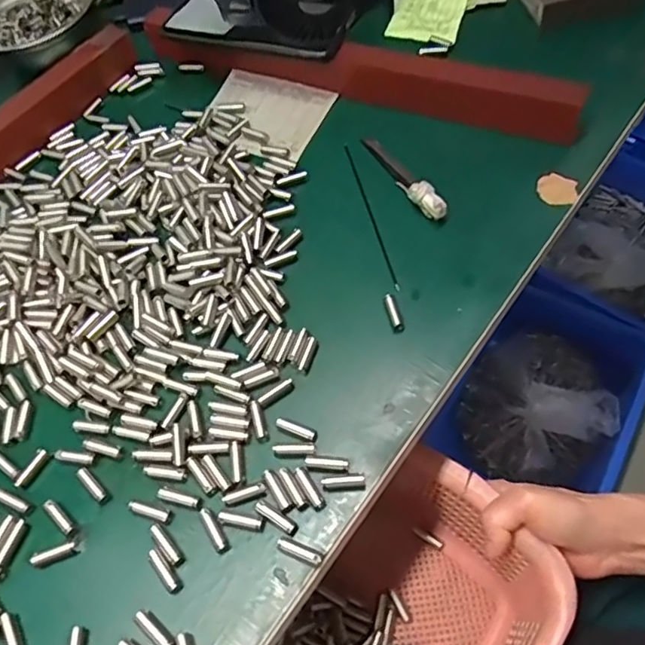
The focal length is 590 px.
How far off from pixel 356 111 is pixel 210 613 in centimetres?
40.0

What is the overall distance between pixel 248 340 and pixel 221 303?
3.4cm

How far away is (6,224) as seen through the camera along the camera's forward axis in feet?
1.52

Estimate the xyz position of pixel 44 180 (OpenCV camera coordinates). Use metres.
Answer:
(-0.233, -0.119, 0.494)

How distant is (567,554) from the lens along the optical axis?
383 millimetres

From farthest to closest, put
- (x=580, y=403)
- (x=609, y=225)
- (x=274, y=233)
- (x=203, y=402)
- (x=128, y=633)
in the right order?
(x=609, y=225) → (x=580, y=403) → (x=274, y=233) → (x=203, y=402) → (x=128, y=633)

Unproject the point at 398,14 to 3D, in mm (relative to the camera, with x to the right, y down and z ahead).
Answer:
(73, -294, 562)

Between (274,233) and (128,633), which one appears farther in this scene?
(274,233)

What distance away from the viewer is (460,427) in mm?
1097

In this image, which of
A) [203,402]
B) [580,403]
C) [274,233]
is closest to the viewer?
[203,402]

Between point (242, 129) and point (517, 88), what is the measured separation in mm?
224

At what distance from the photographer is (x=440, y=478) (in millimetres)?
416

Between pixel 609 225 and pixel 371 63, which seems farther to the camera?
pixel 609 225

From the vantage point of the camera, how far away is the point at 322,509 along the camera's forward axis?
333mm

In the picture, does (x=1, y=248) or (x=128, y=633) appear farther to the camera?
(x=1, y=248)

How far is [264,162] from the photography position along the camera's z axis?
0.48 m

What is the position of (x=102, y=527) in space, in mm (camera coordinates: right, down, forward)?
(-127, 119, 342)

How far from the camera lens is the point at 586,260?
1.15m

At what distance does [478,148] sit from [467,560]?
1.036ft

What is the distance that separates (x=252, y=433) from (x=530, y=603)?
0.22 meters

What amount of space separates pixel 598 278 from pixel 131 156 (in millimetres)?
970

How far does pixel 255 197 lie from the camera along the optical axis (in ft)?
1.49

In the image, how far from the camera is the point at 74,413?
0.38 m
